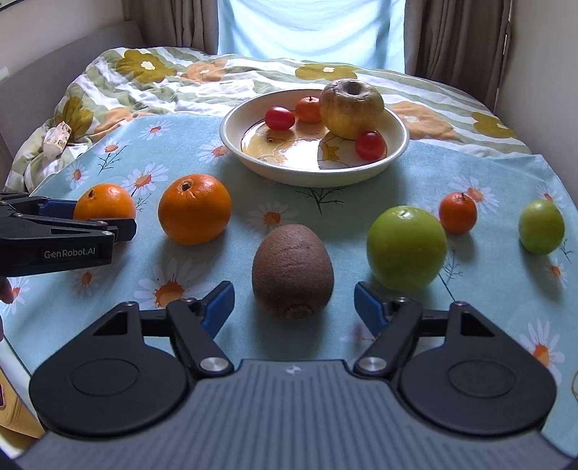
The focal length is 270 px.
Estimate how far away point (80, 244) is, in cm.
11.4
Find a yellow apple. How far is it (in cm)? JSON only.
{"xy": [350, 105], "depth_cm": 24.8}
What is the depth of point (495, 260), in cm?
18.3
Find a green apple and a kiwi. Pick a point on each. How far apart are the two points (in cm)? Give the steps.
Green apple: at (406, 239), depth ≈ 14.9 cm
Kiwi: at (292, 276), depth ≈ 14.4 cm
Offset across the image ≈ 7.0 cm
Depth offset = 14.9 - 14.4 = 0.5 cm
Total distance = √(offset across the image² + depth offset²) = √(7.0² + 0.5²) = 7.0 cm
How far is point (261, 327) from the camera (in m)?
0.158
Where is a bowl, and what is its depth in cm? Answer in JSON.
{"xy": [306, 156], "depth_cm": 27.1}
